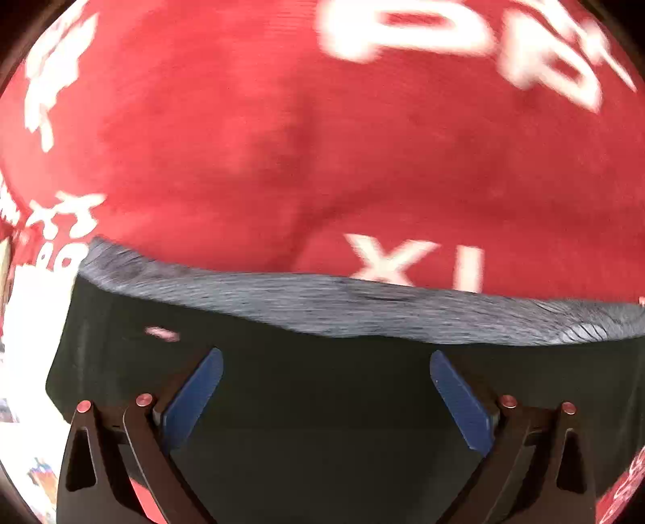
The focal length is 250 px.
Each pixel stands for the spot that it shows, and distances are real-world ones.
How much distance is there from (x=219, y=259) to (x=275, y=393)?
91mm

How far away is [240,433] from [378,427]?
81mm

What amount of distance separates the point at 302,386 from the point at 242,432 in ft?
0.159

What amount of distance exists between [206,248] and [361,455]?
162 mm

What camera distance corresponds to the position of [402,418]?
116 millimetres

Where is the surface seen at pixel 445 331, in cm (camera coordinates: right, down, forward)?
(6.9, 3.3, 12.8)

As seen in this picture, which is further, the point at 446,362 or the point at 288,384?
the point at 288,384

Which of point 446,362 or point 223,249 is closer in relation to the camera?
point 446,362

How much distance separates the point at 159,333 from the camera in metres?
0.141

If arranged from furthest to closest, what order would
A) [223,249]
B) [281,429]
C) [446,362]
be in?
[223,249]
[281,429]
[446,362]

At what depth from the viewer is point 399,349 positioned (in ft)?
0.427

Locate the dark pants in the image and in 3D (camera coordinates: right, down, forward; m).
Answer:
(323, 443), at (-0.001, 0.094, 0.115)

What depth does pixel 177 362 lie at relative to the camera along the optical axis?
0.442ft

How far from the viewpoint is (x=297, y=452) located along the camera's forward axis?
0.114 m

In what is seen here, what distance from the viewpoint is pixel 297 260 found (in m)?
0.150

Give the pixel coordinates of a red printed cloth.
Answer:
(242, 141)

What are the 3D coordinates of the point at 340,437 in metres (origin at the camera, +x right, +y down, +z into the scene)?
(0.008, 0.089, 0.116)

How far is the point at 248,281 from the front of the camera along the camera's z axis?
0.456ft

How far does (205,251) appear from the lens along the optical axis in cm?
15.4
